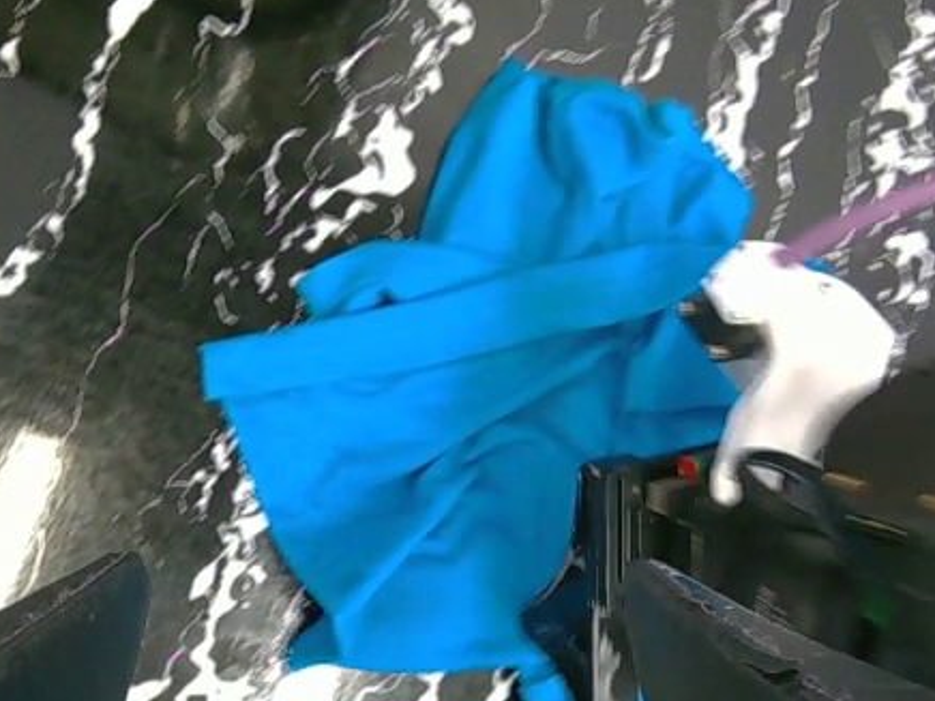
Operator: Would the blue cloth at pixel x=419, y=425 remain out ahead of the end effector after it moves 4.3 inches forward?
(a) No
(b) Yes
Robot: (b)
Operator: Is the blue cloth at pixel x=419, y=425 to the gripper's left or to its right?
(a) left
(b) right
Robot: (b)
